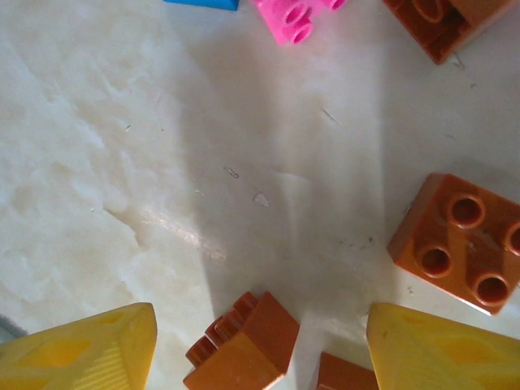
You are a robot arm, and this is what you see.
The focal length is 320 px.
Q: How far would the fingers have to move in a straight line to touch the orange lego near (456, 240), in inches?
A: The fingertips are 2.4 in from the orange lego near (456, 240).
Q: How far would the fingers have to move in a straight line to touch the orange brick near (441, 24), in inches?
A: The fingertips are 4.1 in from the orange brick near (441, 24).
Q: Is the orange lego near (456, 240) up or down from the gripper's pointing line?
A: For pointing at the orange lego near (456, 240), the required vertical shift in the gripper's frame is up.
